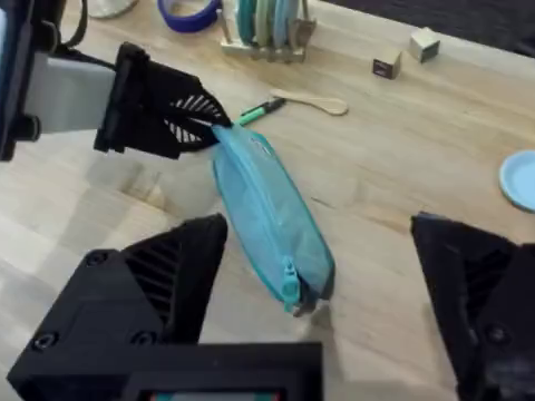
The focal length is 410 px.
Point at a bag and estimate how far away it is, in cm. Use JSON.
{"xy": [280, 235], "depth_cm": 40.1}
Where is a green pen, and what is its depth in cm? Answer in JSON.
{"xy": [255, 113], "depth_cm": 55.5}
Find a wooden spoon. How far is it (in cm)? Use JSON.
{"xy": [334, 106], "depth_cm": 55.5}
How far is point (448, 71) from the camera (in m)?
0.568
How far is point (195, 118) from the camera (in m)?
0.431
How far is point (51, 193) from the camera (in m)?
0.542
